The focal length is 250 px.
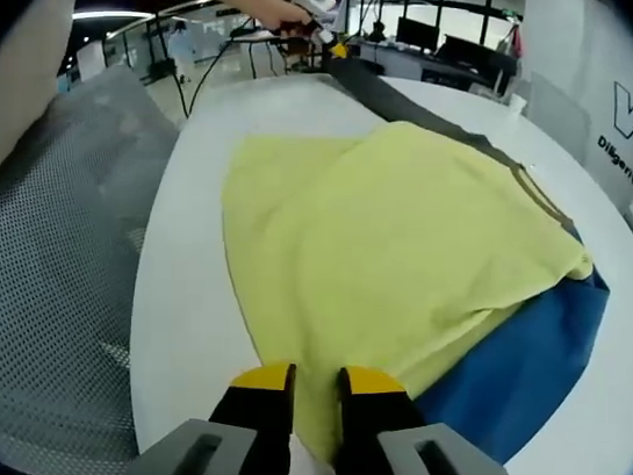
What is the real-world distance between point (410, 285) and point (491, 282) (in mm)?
74

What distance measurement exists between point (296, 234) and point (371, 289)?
0.066 m

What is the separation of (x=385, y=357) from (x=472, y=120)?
1.745ft

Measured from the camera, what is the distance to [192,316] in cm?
13.5

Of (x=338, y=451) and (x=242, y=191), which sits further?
(x=242, y=191)

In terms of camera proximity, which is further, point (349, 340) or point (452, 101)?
point (452, 101)

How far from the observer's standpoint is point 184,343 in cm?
12.3

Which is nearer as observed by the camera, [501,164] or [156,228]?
[156,228]

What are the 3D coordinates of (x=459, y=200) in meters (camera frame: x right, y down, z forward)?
(0.142, -0.039, 0.215)

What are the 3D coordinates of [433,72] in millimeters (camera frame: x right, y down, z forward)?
(1019, -1460, 1614)

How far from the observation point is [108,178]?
0.600ft

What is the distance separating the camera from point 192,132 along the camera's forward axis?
0.310m

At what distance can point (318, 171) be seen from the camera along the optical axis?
23.1 cm

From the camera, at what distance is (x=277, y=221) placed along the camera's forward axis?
187mm

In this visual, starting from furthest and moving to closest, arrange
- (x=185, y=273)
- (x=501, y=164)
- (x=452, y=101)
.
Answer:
(x=452, y=101) > (x=501, y=164) > (x=185, y=273)

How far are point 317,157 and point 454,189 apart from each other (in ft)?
0.487

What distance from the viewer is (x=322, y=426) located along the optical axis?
0.096 m

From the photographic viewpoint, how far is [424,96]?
0.477 m

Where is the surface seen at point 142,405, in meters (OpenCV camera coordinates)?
(-0.103, 0.097, 0.092)

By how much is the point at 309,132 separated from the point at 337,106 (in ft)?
0.399

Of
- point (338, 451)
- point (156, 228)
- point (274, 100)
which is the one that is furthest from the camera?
point (274, 100)

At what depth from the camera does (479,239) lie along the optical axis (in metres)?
0.181

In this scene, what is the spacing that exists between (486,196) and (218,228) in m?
0.268
